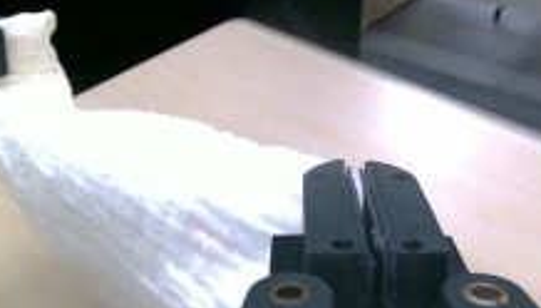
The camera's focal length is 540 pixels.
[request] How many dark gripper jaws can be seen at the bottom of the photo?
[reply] There are two dark gripper jaws.
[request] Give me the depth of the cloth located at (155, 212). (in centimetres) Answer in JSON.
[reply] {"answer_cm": 15.8}
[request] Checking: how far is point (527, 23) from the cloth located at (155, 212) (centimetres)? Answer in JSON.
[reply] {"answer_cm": 203.6}
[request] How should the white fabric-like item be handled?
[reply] Pinch it firmly by an edge and move it slowly, so it doesn't slip or snag.
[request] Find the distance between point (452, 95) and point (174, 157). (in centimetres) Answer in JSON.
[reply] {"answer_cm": 160.1}
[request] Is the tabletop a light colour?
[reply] Yes, it's light.
